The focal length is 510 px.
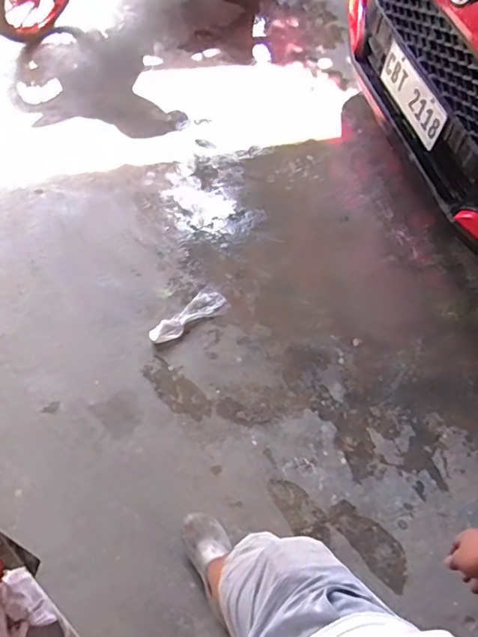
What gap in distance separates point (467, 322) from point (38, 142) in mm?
1894

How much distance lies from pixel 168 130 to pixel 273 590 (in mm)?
2040

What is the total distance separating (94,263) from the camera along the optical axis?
1883 mm

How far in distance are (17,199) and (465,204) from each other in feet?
5.453

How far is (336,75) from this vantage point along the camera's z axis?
2640 mm

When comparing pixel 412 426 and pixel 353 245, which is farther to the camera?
pixel 353 245

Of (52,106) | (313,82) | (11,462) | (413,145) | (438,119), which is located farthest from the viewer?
(313,82)

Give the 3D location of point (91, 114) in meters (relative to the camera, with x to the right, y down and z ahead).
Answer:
(-0.678, -0.936, 2.325)

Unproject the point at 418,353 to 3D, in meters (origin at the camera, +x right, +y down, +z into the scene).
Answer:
(0.661, 0.128, 1.869)

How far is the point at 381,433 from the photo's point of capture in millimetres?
1618

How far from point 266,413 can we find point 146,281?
66.0 cm

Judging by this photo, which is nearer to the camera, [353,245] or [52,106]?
[353,245]

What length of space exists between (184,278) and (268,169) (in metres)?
0.685

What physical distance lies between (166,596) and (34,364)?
80.2cm

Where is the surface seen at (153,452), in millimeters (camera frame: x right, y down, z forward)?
(-255, 400, 1519)

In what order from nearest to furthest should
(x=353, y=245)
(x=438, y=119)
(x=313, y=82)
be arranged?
(x=438, y=119), (x=353, y=245), (x=313, y=82)

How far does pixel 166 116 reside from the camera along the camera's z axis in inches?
91.22

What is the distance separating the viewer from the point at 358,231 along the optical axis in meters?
2.076

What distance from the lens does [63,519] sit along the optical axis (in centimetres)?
141.9

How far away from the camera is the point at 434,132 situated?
1667 millimetres

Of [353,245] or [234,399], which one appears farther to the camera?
[353,245]

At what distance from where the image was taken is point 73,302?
1691 millimetres

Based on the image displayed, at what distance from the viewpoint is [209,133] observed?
7.545 ft
